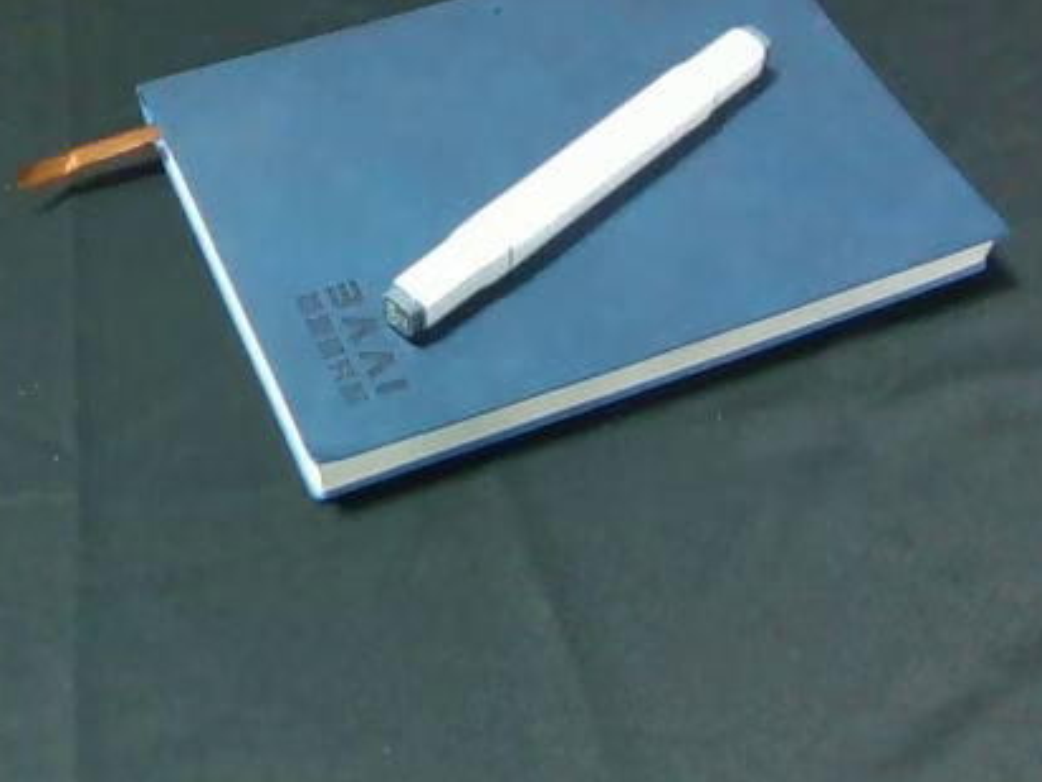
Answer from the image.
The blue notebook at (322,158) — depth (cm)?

44.5 centimeters

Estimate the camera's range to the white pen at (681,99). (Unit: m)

0.440 meters

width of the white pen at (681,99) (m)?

0.018 meters

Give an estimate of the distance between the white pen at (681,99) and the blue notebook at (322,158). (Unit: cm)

10.4 centimeters

